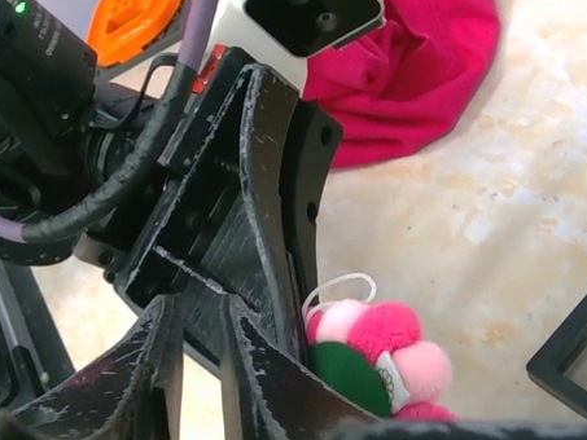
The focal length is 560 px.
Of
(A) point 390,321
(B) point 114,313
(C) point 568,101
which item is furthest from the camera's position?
(B) point 114,313

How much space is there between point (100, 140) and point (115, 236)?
0.07 m

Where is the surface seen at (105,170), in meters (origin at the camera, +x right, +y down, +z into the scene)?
(-0.085, -0.023, 0.244)

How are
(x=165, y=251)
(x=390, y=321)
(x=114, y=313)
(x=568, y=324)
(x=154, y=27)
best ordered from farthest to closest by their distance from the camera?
(x=154, y=27) → (x=114, y=313) → (x=568, y=324) → (x=165, y=251) → (x=390, y=321)

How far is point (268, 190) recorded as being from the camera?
0.20 meters

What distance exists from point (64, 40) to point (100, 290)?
243 mm

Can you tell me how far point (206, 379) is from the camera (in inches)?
13.30

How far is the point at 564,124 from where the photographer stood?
0.31m

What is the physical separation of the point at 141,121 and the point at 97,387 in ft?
0.59

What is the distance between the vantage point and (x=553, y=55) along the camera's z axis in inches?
12.95

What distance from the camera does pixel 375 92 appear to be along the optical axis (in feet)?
1.10

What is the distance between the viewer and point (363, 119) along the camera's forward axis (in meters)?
0.35

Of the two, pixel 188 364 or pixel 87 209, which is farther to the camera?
pixel 188 364

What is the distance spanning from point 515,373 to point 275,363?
0.20 meters

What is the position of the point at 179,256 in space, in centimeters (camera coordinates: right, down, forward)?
(-4.2, 1.3, 19.9)

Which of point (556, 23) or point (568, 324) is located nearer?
point (568, 324)

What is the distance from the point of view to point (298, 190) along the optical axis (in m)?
0.21

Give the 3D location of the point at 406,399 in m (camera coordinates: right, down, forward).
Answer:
(0.028, 0.045, 0.146)

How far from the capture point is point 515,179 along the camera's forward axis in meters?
0.30

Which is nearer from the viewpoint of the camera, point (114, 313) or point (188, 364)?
point (188, 364)

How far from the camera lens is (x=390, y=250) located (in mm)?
319

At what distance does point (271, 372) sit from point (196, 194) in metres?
0.12

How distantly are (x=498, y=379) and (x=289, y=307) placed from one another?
0.432 ft
